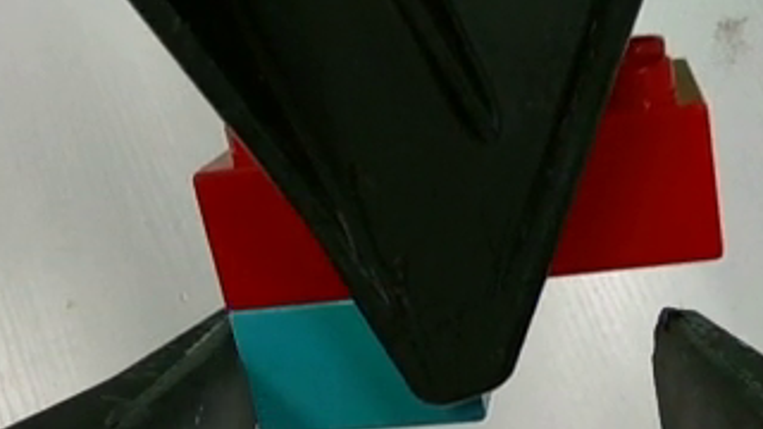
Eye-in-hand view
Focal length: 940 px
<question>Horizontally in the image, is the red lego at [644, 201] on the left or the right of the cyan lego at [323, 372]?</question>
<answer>right</answer>
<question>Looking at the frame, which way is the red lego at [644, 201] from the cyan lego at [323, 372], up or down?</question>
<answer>up</answer>
